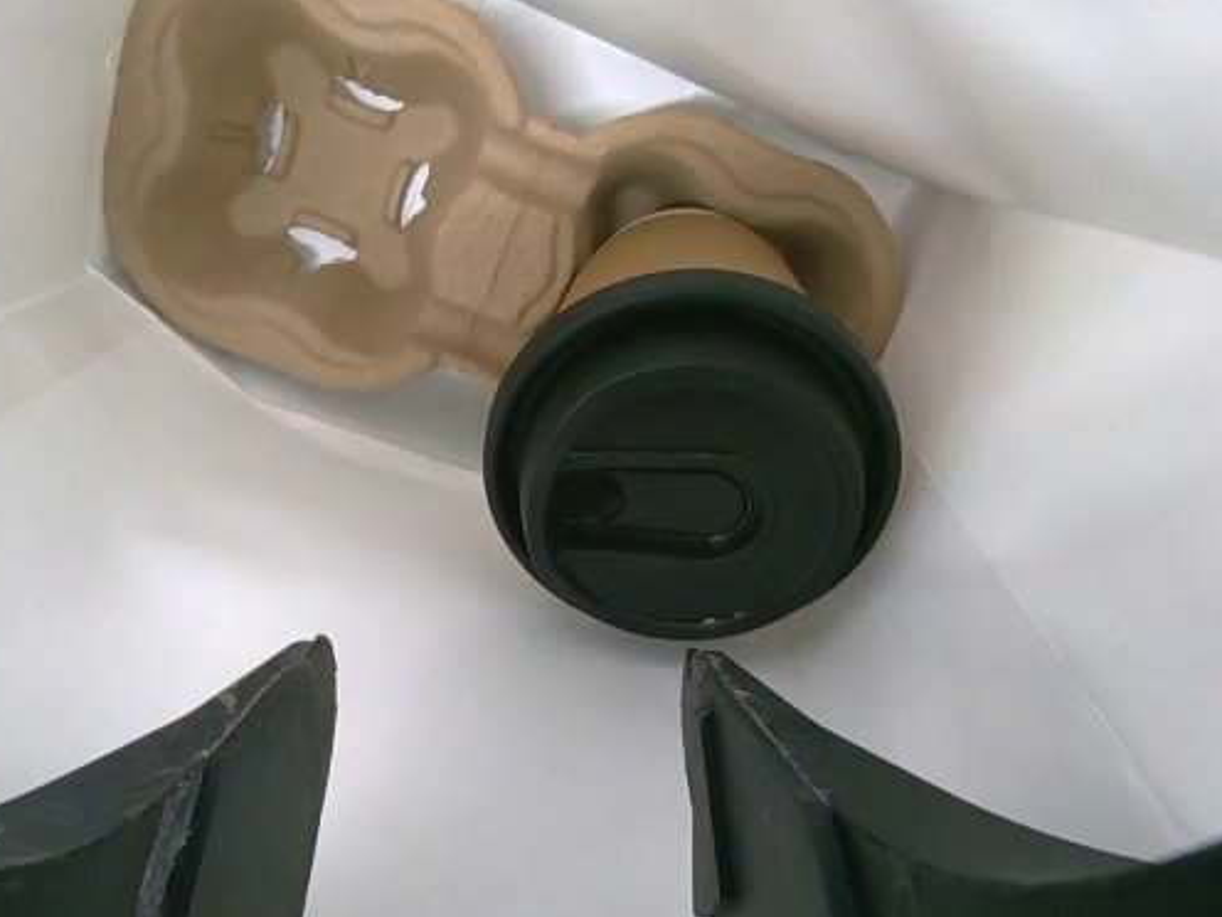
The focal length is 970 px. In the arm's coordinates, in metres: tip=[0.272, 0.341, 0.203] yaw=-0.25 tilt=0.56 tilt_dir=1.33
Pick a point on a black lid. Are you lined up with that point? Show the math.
Black lid: at (695, 437)
Going straight down, the gripper lands at: (509, 540)
Error right in the image ~ 0.038 m
Error up in the image ~ 0.025 m
Image right, in the arm's axes = (cos(yaw), sin(yaw)) = (cos(-0.25), sin(-0.25)) = (0.969, -0.247)
Image up, in the arm's axes = (-sin(yaw), cos(yaw)) = (0.247, 0.969)
Move = error right * image right + error up * image up = 0.038 * (0.969, -0.247) + 0.025 * (0.247, 0.969) = (0.043, 0.015) m
Goal = tip + move = (0.272, 0.341) + (0.043, 0.015) = (0.315, 0.356) m
Length of the move = sqrt(0.043**2 + 0.015**2) = 0.046 m
Lined up (within 0.02 m)? 0.046 >= 0.02, so no
